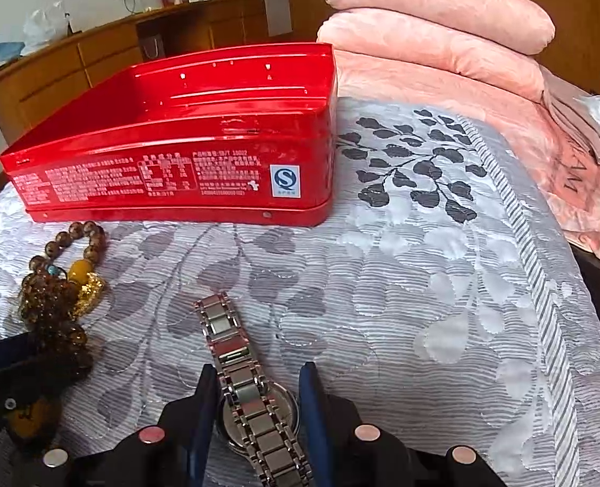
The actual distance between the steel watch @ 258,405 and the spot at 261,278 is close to 69 millimeters.
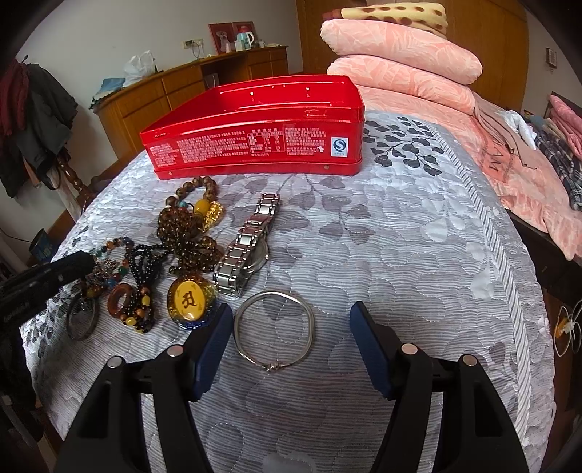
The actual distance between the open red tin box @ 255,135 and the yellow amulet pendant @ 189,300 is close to 147 millimeters.
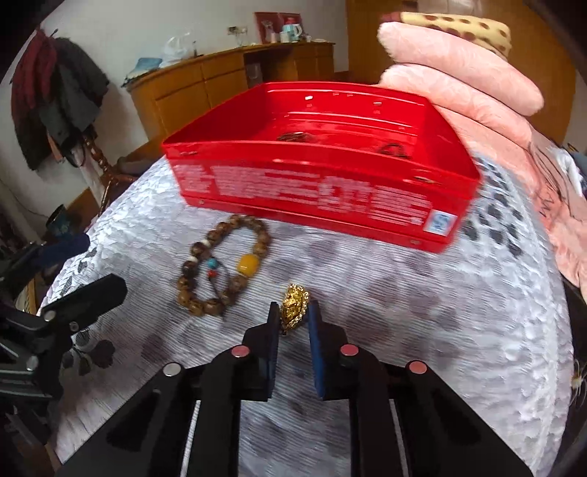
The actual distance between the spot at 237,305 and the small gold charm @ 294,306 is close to 36 millimeters.
